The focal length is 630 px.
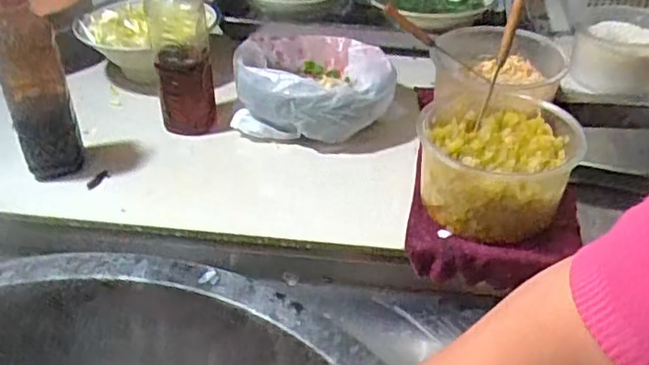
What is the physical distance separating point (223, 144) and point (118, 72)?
213mm

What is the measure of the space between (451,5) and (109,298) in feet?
2.408

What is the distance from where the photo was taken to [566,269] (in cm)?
31.9

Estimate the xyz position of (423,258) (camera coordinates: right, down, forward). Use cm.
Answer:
(9.4, 7.3, 59.9)

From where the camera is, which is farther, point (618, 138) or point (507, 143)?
point (618, 138)

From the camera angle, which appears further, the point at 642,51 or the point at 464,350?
the point at 642,51

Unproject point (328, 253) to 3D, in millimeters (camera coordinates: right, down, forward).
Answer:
(4, 71, 628)

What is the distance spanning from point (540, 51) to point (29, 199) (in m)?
0.646

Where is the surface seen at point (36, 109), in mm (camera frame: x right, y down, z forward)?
(-299, -76, 653)

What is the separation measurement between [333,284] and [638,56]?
547 millimetres

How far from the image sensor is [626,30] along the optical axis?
0.912 metres

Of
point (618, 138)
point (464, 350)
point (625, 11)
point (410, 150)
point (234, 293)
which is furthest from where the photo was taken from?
point (625, 11)

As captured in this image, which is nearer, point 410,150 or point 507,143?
point 507,143

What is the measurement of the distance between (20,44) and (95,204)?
0.186 metres

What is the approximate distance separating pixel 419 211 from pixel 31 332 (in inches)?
15.13

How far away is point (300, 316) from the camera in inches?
20.94

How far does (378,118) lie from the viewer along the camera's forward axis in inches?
29.22

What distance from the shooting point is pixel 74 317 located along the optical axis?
57.9 centimetres

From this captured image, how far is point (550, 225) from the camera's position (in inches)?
23.73

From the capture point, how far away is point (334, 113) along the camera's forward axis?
0.703 metres

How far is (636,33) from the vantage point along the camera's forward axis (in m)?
0.890

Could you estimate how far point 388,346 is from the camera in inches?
23.23

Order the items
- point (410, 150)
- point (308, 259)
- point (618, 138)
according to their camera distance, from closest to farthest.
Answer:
point (308, 259)
point (410, 150)
point (618, 138)
